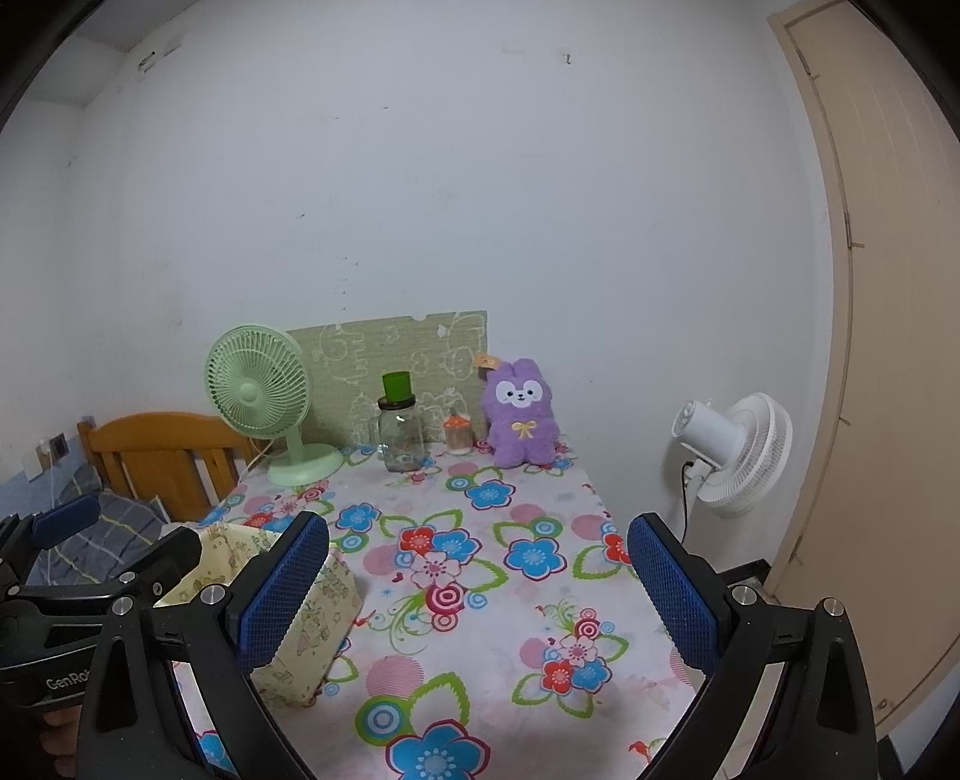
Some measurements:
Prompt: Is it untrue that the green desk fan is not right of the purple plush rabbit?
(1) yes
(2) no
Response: (2)

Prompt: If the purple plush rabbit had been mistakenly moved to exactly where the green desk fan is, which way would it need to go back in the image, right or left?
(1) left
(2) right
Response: (2)

